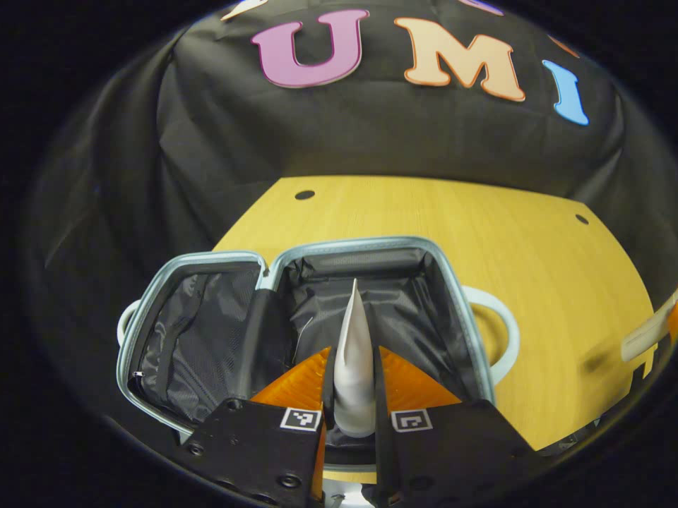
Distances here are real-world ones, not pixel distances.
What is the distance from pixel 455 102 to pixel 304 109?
385 mm

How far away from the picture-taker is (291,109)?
0.480m

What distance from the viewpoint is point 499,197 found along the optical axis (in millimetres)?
481

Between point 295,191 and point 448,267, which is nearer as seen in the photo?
point 448,267

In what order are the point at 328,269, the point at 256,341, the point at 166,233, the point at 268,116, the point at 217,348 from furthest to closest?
1. the point at 166,233
2. the point at 268,116
3. the point at 328,269
4. the point at 217,348
5. the point at 256,341

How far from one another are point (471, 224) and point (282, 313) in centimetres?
40.2

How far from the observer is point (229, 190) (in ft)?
2.371

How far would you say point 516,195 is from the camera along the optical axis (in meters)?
0.486

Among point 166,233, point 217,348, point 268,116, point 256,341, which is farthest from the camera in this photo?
point 166,233

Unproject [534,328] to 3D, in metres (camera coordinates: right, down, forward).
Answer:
(0.273, 0.119, 0.213)

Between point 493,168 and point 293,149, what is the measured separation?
57.6 cm

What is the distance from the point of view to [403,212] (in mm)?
463

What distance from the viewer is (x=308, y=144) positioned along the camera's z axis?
22.18 inches

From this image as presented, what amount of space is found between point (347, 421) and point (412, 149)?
2.048ft

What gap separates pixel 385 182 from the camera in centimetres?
58.4

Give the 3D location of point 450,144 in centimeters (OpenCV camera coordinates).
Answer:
(28.2, -32.8, 47.5)

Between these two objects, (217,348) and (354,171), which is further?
(354,171)

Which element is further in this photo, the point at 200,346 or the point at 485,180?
the point at 485,180

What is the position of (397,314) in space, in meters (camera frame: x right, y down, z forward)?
(0.071, 0.084, 0.261)

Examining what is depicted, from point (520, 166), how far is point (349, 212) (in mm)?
527

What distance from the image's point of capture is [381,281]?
302mm

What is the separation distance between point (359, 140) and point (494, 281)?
49.7 centimetres

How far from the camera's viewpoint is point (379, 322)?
0.255 meters
